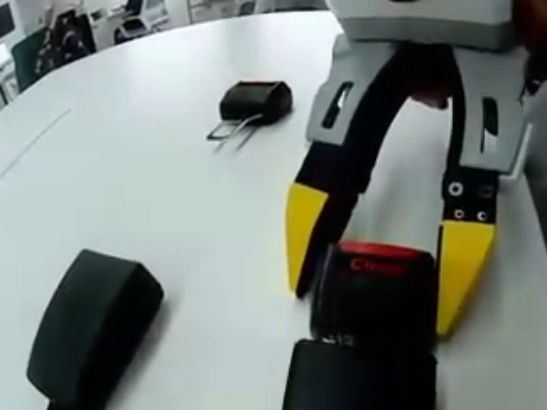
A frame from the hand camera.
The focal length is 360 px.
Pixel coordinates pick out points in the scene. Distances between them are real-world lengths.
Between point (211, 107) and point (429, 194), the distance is 21.6 centimetres.
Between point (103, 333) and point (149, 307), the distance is 2.8 centimetres.
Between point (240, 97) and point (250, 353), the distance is 21.0 centimetres.
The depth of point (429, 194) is 20.0 centimetres.
